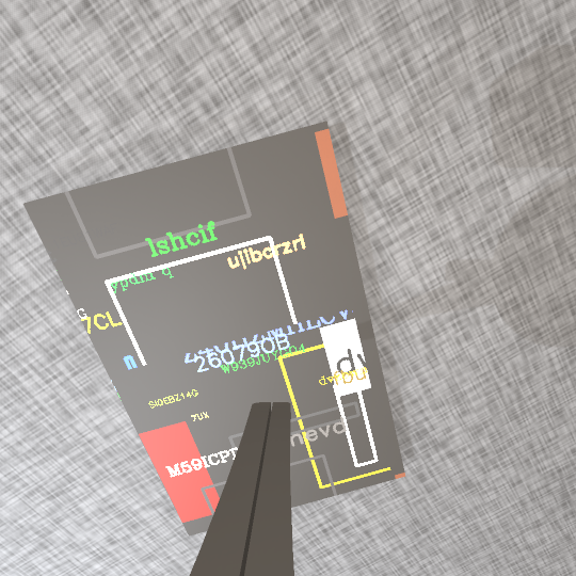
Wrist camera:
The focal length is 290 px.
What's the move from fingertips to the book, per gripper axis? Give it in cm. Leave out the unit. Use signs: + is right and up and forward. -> -2.3, 2.2, 4.3
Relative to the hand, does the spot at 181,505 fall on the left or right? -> left
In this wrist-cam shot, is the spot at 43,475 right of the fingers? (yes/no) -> no
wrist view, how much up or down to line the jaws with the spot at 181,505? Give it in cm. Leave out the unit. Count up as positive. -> -9.2
